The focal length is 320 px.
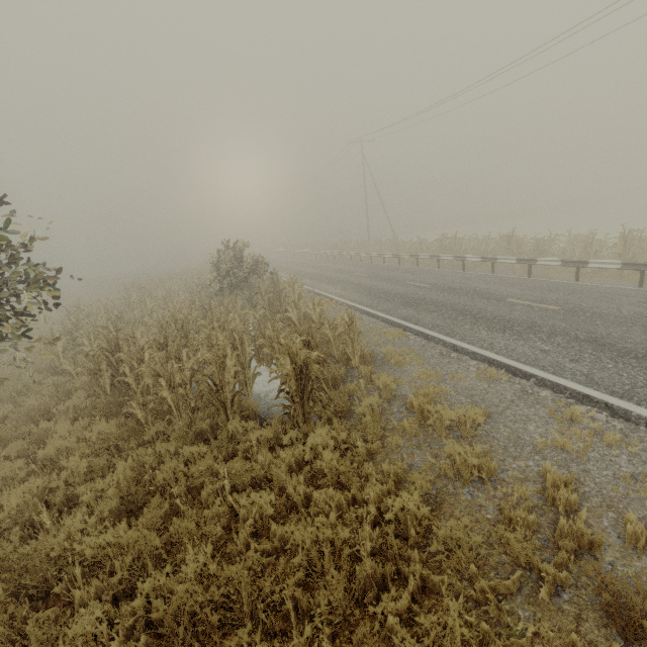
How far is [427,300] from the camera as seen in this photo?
12508 mm

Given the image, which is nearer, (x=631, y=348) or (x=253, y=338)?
(x=631, y=348)

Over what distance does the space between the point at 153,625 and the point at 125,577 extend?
572mm

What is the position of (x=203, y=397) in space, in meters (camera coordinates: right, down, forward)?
(-2.68, 1.66, 7.23)

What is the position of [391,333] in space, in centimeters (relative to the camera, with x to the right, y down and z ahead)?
(212, 30, 1007)

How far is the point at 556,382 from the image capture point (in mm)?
6102

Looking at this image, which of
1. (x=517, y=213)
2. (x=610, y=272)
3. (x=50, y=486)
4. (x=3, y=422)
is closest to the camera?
(x=50, y=486)

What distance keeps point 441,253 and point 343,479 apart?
63.8 feet

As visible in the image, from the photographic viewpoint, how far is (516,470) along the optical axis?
4.45 metres

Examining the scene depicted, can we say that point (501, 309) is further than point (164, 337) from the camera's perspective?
Yes

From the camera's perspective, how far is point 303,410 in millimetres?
6066

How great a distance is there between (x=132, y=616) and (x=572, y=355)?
27.5ft

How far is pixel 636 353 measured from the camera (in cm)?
648

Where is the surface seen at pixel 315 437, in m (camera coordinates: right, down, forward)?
(-0.12, 1.76, 5.00)

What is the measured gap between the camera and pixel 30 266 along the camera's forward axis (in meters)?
6.50

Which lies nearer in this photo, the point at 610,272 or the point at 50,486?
the point at 50,486

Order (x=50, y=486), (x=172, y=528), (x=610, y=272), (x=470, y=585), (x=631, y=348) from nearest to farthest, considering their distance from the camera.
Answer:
1. (x=470, y=585)
2. (x=172, y=528)
3. (x=50, y=486)
4. (x=631, y=348)
5. (x=610, y=272)

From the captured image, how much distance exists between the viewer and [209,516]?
172 inches

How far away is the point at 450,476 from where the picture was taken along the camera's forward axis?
4.51 metres

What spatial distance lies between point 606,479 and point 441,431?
2.06 metres

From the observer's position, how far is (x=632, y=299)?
942cm
